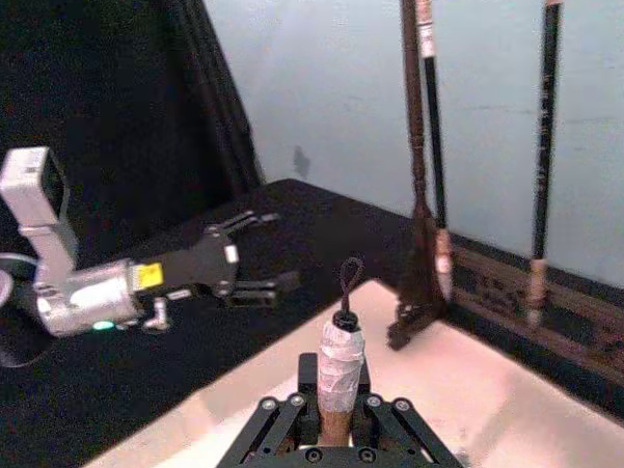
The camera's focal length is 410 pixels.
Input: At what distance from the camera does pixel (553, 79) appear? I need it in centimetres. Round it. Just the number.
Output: 22
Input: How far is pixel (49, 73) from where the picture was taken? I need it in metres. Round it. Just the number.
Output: 0.77
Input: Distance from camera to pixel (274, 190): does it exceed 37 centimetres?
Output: Yes.
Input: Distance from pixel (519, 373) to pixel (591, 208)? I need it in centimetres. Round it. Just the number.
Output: 19
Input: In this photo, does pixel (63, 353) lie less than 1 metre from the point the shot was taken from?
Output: Yes.
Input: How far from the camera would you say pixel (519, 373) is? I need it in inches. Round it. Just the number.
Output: 14
